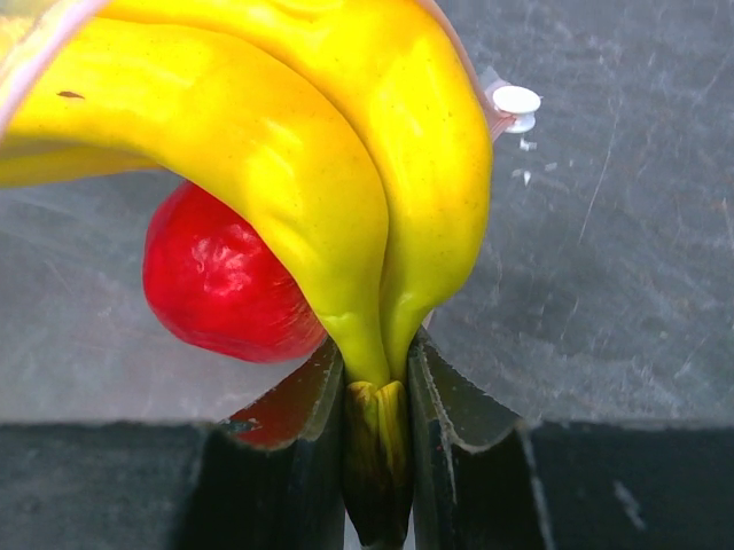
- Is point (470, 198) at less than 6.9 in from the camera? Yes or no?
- Yes.
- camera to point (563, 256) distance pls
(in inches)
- The camera is 11.3 in from point (563, 256).
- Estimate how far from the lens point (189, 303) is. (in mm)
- Maybe 170 mm.
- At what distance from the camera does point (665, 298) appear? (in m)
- It's 0.270 m away.
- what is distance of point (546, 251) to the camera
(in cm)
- About 29.0 cm from the camera.
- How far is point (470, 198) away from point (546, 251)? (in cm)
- They're about 19.9 cm apart.
